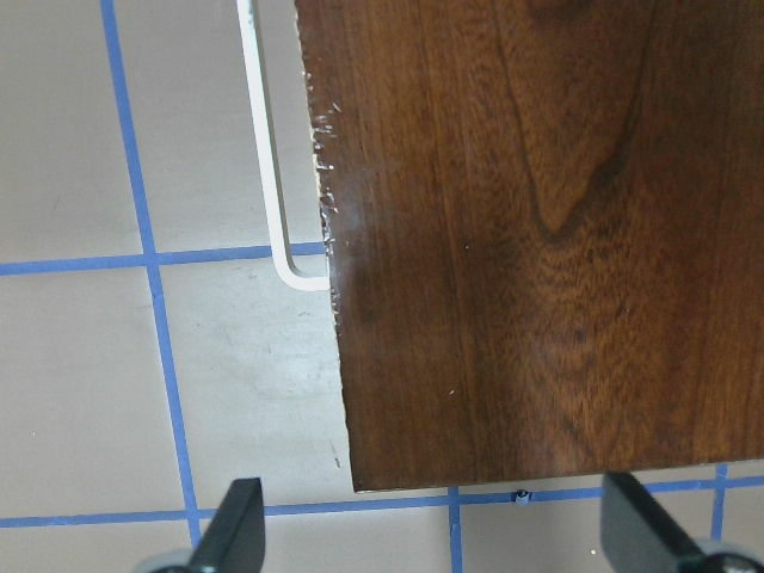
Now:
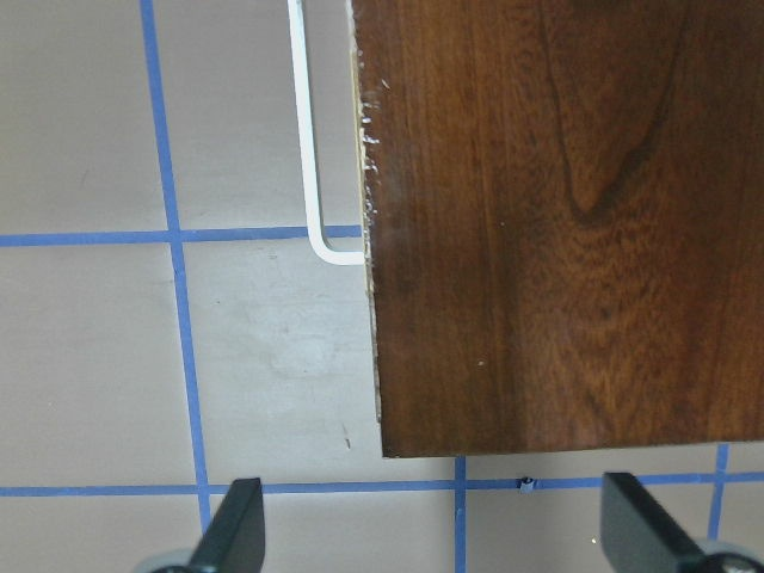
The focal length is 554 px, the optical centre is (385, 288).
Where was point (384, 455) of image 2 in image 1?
[357, 488]
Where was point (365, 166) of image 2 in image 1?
[320, 193]
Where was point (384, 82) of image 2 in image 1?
[336, 106]
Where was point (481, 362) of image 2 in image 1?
[452, 390]
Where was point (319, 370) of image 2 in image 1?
[304, 389]
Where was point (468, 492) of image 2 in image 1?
[462, 507]
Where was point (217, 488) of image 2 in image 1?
[207, 513]
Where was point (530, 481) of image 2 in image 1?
[525, 494]
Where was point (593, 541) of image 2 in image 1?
[593, 552]
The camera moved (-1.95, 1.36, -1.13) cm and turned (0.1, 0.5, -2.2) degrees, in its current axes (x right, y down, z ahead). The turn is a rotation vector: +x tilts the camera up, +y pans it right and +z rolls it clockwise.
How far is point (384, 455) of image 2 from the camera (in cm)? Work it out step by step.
Match in image 1: (357, 488)
Lens distortion: small
Without the rotation = (357, 488) rotated by (-0.1, -0.5, 2.2) degrees = (344, 488)
Parallax in x = 344 - 384 = -40 px
Pixels from centre = 344 - 385 = -41 px
Depth = (focal length * move right - pixels from centre * move ahead) / parallax = (554 * (-1.95) - (-41) * (-1.13)) / (-40) = (-1080.3 - 46.33) / (-40) = -1126.63 / (-40) = 28.2 cm
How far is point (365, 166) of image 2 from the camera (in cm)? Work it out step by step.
Match in image 1: (320, 193)
Lens distortion: small
Without the rotation = (320, 193) rotated by (-0.1, -0.5, 2.2) degrees = (319, 191)
Parallax in x = 319 - 365 = -46 px
Pixels from centre = 319 - 385 = -66 px
Depth = (focal length * move right - pixels from centre * move ahead) / parallax = (554 * (-1.95) - (-66) * (-1.13)) / (-46) = (-1080.3 - 74.58) / (-46) = -1154.88 / (-46) = 25.1 cm
